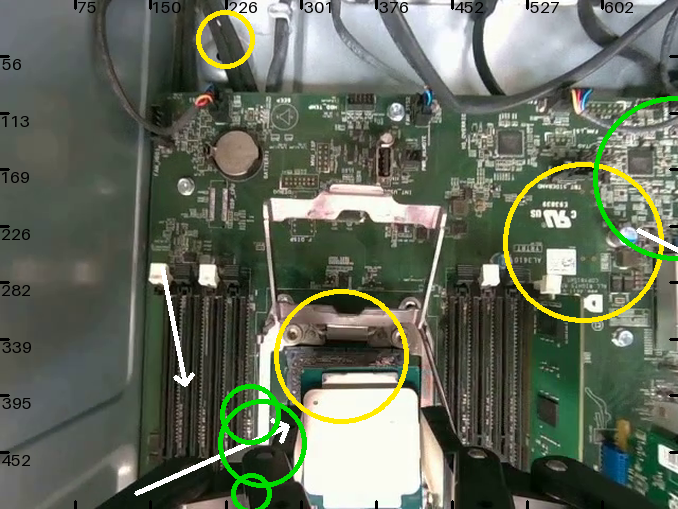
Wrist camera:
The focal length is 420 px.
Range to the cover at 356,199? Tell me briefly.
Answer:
The camera depth at the cover at 356,199 is 7.2 inches.
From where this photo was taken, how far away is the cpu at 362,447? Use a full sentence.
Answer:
Along the camera's viewing axis, the cpu at 362,447 is 6.1 inches out.
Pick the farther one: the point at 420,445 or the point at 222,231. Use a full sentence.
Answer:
From the camera's viewpoint, the farther of the point at 420,445 and the point at 222,231 is the point at 222,231.
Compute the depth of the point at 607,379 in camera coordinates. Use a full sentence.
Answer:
The camera is separated from the point at 607,379 by 7.2 inches.
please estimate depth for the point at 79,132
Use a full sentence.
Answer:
Along the camera's viewing axis, the point at 79,132 is 5.7 inches out.
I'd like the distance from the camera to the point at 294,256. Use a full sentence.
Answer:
The estimated depth of the point at 294,256 from the camera is 7.4 inches.
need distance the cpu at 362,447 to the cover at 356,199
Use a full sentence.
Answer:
Measured point to point, the cpu at 362,447 and the cover at 356,199 are 3.9 inches apart.
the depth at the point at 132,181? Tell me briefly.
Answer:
The point at 132,181 is at a depth of 7.1 inches.
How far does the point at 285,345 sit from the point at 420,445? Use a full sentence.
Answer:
The point at 420,445 and the point at 285,345 are 2.6 inches apart.
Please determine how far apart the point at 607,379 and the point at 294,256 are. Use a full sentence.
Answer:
A straight line from the point at 607,379 to the point at 294,256 would be 5.8 inches long.
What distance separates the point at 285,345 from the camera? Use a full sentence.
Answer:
The camera sees the point at 285,345 at a depth of 7.1 inches.
